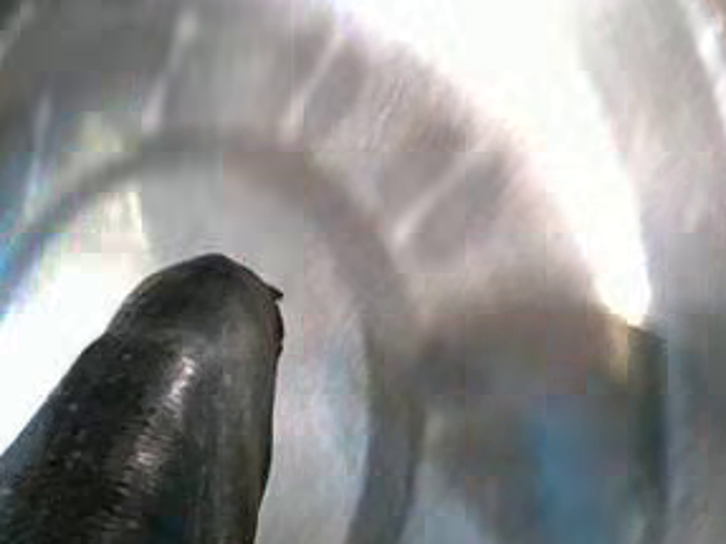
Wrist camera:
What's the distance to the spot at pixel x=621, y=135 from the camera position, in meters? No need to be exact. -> 0.09 m
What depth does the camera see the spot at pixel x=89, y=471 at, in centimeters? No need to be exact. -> 7 cm
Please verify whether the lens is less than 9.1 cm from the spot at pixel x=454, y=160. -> no
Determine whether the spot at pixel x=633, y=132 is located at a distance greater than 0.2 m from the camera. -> no
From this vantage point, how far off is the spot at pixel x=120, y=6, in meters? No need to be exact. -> 0.15 m
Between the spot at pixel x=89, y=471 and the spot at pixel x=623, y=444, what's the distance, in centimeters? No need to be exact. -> 5 cm
